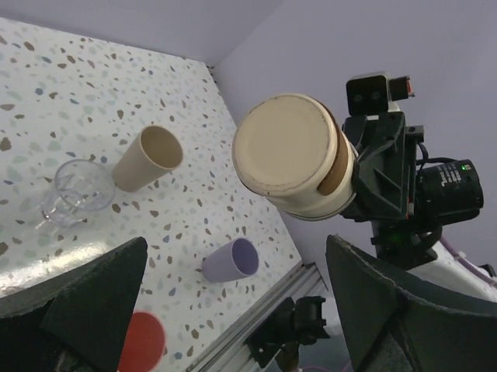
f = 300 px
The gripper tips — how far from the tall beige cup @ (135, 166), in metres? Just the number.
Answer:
0.415
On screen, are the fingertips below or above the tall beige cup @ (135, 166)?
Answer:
below
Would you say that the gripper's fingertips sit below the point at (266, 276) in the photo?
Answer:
no
